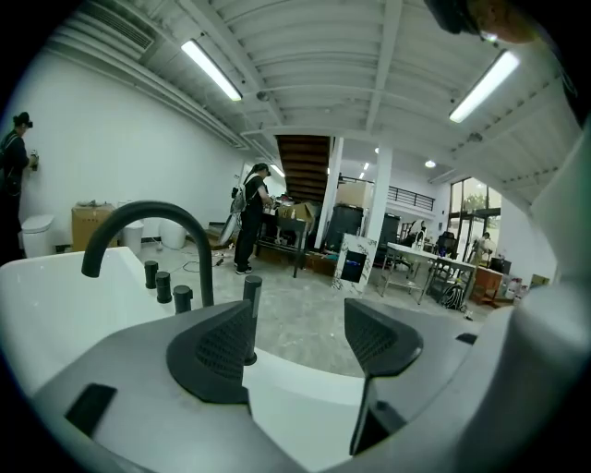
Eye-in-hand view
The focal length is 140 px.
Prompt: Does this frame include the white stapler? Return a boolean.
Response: False

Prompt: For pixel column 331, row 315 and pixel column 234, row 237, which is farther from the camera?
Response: Pixel column 234, row 237

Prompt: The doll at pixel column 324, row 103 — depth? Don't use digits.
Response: Not found

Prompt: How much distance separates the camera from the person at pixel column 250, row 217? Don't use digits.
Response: One hundred seventy-one centimetres

